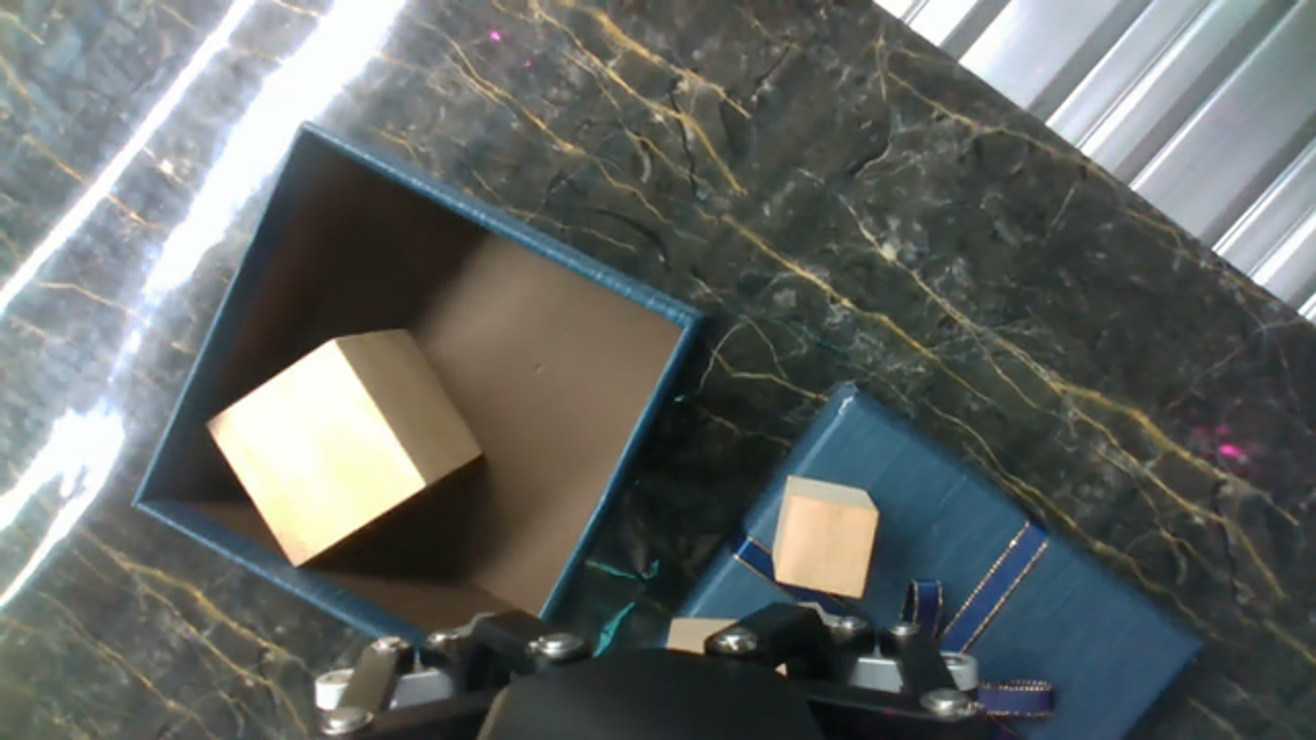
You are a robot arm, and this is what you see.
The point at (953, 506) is thirty-three millimetres above the table.
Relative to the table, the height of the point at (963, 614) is thirty-three millimetres.
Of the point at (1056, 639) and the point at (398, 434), the point at (398, 434) is higher.
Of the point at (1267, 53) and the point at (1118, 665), the point at (1267, 53) is lower.
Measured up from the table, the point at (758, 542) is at thirty-two millimetres.
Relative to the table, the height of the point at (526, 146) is zero millimetres.
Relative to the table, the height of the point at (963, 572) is thirty-three millimetres.
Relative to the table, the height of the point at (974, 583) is thirty-three millimetres.
